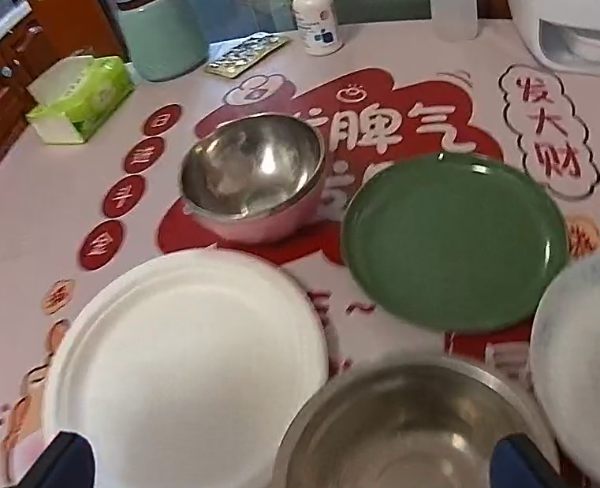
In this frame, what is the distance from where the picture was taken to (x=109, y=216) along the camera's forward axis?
0.487 metres

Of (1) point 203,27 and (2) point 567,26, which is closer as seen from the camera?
(2) point 567,26

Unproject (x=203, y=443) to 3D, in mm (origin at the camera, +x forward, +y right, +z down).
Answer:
(307, -67, 137)

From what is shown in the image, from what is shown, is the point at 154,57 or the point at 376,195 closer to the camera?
the point at 376,195

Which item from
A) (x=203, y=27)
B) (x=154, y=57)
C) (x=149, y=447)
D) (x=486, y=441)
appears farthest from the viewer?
(x=203, y=27)

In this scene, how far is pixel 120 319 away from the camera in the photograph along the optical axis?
0.386 meters

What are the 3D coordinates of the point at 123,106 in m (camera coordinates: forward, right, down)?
(0.645, -0.252, -0.204)

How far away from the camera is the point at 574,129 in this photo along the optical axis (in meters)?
0.424

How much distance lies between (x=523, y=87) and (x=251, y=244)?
0.351 meters

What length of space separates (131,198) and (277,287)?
9.09 inches

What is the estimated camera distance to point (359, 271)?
353mm

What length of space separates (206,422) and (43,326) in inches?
8.20

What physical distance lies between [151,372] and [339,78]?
39.8 cm

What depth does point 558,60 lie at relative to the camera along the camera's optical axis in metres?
0.481

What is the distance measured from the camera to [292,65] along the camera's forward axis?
600 mm

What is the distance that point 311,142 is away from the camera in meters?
0.387

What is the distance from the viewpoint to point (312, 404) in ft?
0.851

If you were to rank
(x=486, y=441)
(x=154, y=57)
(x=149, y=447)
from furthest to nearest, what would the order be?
(x=154, y=57) → (x=149, y=447) → (x=486, y=441)

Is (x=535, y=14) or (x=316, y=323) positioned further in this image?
(x=535, y=14)

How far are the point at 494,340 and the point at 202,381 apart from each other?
0.213m

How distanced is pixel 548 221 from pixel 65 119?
57.4 cm

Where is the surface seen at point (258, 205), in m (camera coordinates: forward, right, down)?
(0.407, -0.035, -0.033)

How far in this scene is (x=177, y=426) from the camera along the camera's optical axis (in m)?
0.319
